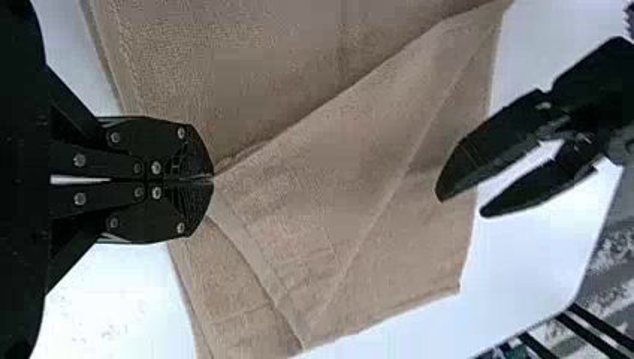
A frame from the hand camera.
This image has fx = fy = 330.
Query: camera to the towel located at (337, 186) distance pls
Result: From the look of it, the towel located at (337, 186) is 29.6 centimeters from the camera.
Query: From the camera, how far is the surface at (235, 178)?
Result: The z-distance from the camera to the surface at (235, 178) is 25.3 centimeters.
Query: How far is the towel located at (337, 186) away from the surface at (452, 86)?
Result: The distance separating the towel located at (337, 186) and the surface at (452, 86) is roughly 14.2 centimeters.
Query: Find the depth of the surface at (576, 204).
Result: Relative to the camera, the surface at (576, 204) sits at a depth of 49.9 centimeters.
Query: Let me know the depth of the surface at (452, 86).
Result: The surface at (452, 86) is at a depth of 30.1 centimeters.
